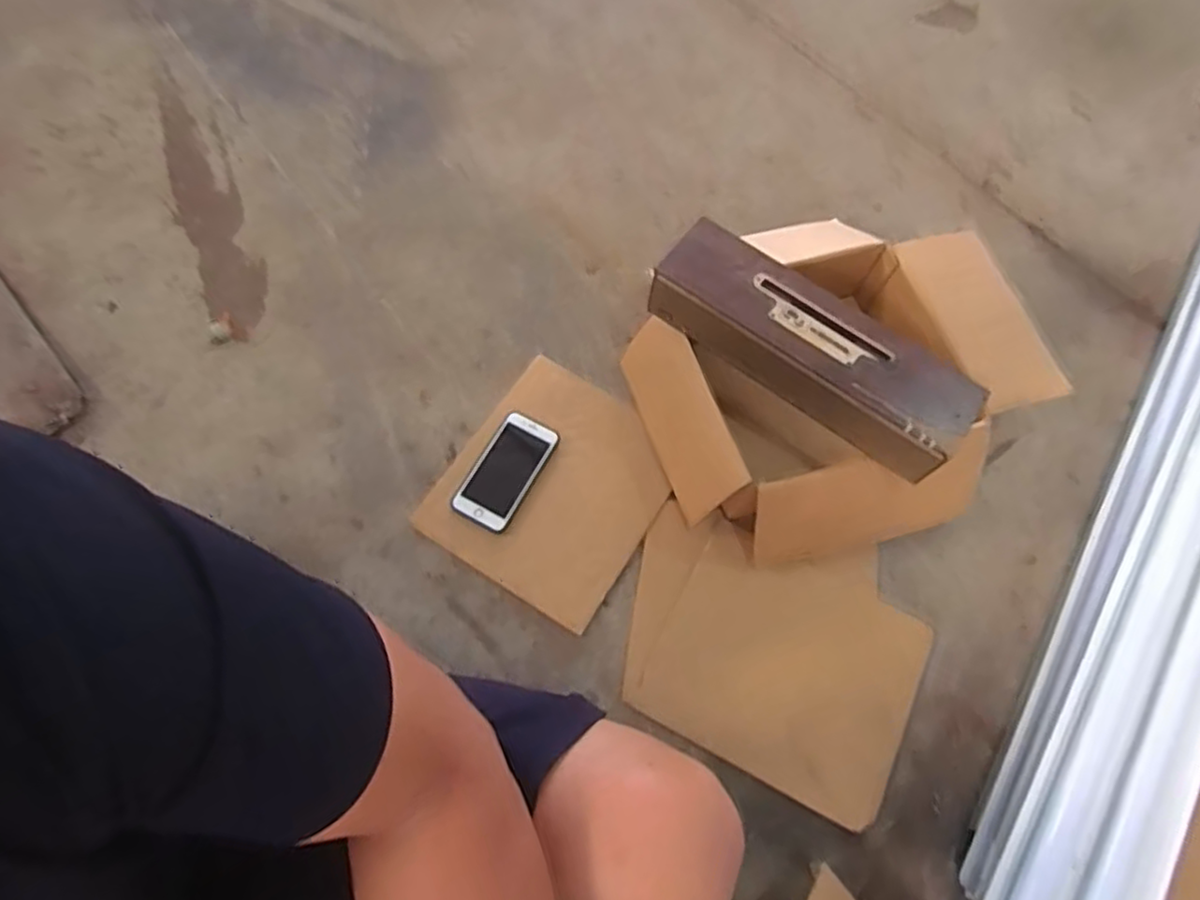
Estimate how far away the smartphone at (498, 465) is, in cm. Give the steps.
Edges: (536, 420), (472, 522)
Physical size across the view ~ 15.5 cm
Size in pixels = sqrt((536 - 472)**2 + (522 - 420)**2) = 120 px
Focal length ~ 690 px
Depth = focal length * physical size / size in pixels = 690 * 15.5 / 120 = 89.1 cm
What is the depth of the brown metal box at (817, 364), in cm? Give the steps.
Edges: (668, 252), (959, 443)
Physical size across the view ~ 39.5 cm
Size in pixels = sqrt((959 - 668)**2 + (443 - 252)**2) = 348 px
Depth = focal length * physical size / size in pixels = 690 * 39.5 / 348 = 78.3 cm
